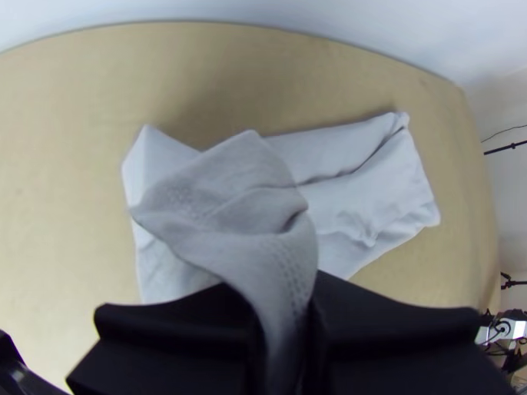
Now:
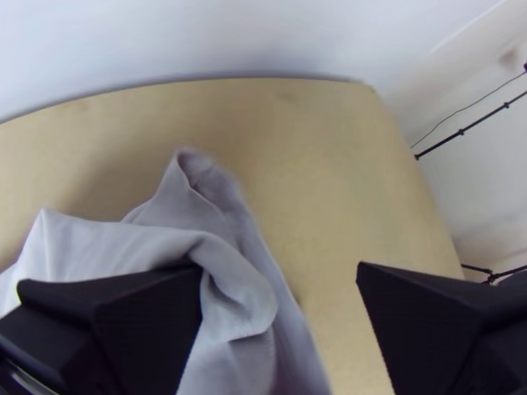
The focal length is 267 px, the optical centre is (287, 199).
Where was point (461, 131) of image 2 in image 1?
[513, 145]
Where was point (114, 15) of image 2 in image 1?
[368, 1]
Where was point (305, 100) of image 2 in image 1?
[432, 88]
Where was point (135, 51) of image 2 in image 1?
[361, 25]
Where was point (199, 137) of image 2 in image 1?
[389, 92]
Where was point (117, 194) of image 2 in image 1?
[354, 107]
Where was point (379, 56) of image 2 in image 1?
[473, 70]
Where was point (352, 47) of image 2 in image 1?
[461, 60]
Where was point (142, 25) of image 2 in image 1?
[375, 13]
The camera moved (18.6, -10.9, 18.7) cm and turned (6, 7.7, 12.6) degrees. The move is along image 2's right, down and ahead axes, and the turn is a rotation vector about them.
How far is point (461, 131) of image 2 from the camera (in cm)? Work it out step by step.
Match in image 1: (513, 145)
Lens distortion: too large to triangulate
Estimated depth ~ 117.2 cm
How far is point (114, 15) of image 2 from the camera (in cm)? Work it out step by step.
Match in image 1: (368, 1)
Lens distortion: too large to triangulate
Estimated depth ~ 17.1 cm
